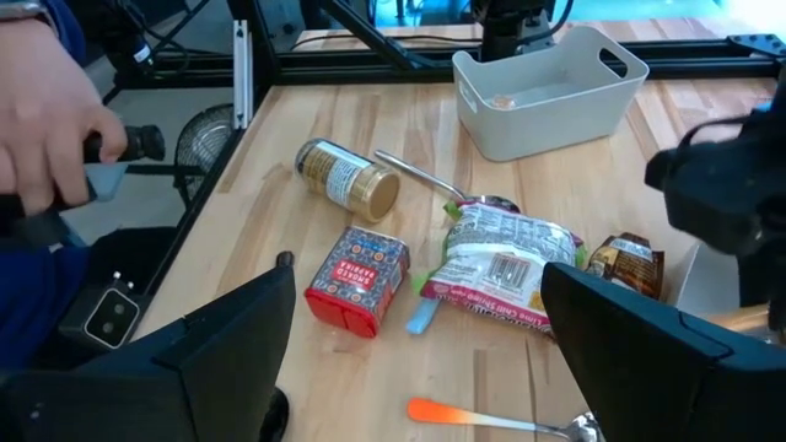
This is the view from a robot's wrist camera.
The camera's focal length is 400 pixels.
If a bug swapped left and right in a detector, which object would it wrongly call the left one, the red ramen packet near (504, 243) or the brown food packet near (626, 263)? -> the brown food packet
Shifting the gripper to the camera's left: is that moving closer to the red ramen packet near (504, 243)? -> no
